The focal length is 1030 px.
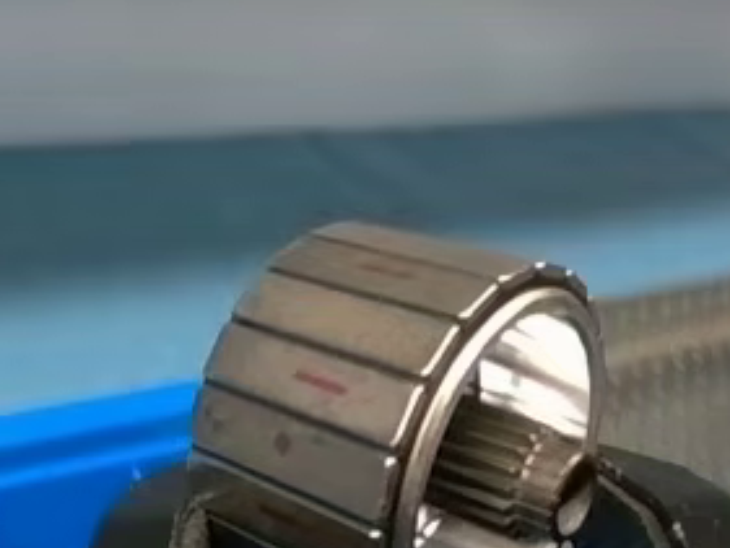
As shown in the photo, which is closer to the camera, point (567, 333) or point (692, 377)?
point (567, 333)

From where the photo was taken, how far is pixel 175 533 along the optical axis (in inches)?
3.18

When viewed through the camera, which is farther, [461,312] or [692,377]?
[692,377]

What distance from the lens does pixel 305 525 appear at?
0.09 metres

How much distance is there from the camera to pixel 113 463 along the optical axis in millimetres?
312

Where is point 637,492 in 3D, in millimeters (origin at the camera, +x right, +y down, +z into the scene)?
(23, 19, 87)

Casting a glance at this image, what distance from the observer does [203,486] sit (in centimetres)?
9.0

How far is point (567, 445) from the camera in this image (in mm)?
96

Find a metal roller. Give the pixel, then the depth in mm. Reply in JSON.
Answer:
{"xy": [385, 435], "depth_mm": 84}

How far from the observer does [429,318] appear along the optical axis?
0.09 m

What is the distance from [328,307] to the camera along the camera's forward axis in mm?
95

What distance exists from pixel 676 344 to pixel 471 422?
44.4cm

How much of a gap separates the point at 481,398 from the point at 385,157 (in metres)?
0.54

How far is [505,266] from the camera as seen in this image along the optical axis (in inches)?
3.78

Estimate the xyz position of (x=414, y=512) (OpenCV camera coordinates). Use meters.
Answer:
(0.004, 0.020, 0.084)

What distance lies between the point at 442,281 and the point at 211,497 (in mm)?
28
